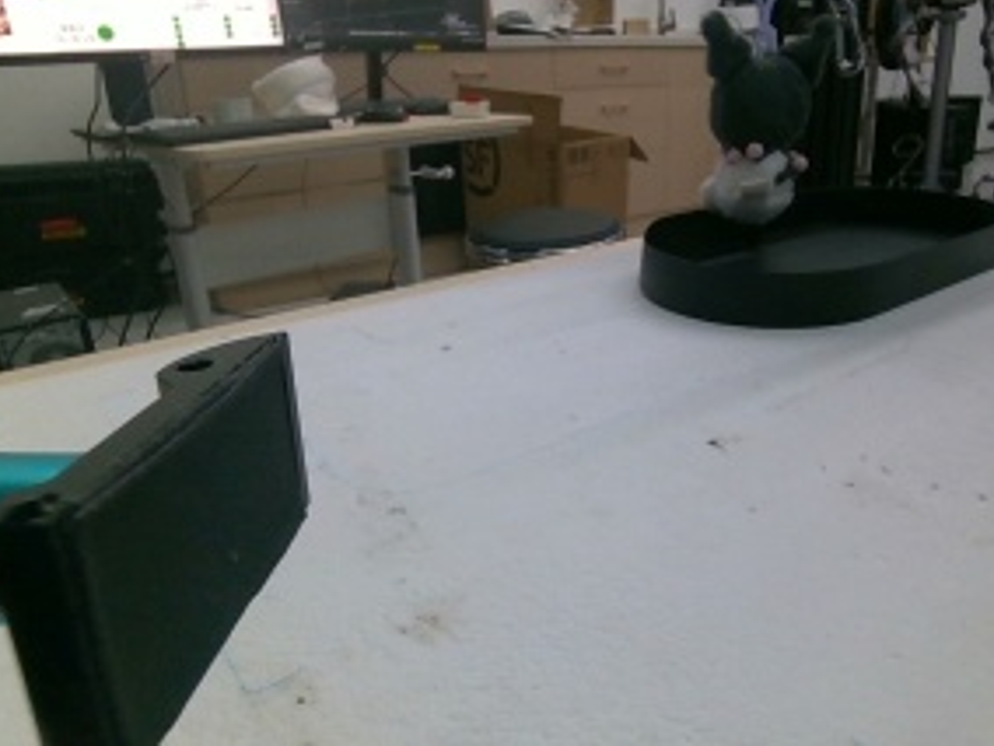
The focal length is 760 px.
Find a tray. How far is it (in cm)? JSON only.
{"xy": [918, 253], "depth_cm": 42.5}
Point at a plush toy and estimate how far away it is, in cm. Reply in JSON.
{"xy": [761, 82], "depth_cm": 47.1}
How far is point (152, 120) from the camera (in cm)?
162.3
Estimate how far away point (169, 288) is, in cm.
255.2
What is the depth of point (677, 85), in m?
3.135
